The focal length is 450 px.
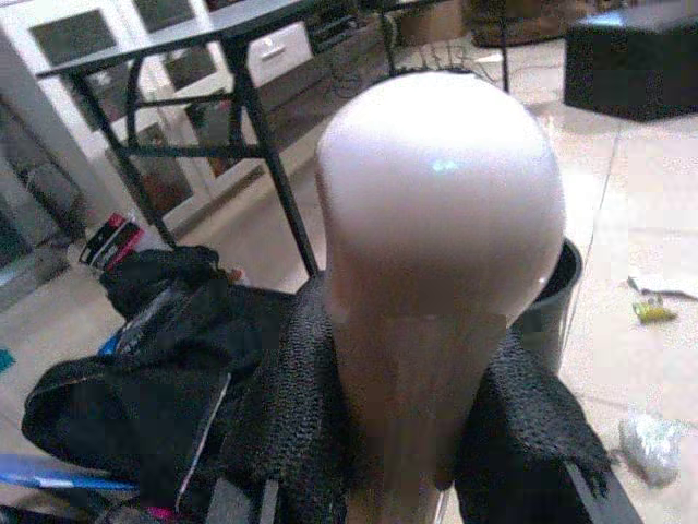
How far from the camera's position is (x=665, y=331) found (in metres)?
0.849

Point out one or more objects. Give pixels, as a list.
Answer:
- broom (436, 250)

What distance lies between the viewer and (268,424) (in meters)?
0.059

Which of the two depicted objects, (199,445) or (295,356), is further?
(199,445)

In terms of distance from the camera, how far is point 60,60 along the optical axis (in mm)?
1265

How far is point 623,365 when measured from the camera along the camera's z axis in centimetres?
81.7

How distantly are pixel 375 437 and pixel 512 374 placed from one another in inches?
0.86

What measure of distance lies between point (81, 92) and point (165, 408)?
0.860 meters

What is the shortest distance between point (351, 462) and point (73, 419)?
0.662 metres

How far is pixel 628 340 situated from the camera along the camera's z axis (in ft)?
2.803

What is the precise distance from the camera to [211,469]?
539 millimetres

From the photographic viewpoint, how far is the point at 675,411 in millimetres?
726

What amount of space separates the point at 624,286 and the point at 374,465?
3.516 feet

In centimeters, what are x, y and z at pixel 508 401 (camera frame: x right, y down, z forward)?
(2.2, 2.0, 6.3)

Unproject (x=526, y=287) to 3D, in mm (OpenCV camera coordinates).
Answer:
(22, 3, 56)

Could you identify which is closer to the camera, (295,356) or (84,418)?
(295,356)

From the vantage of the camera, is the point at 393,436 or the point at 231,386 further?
the point at 231,386

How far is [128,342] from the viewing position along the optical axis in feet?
2.805
